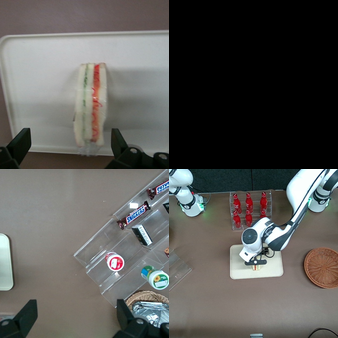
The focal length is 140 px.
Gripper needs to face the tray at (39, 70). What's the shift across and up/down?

left by 75 mm, then up by 64 mm

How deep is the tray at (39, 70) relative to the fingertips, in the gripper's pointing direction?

129 mm

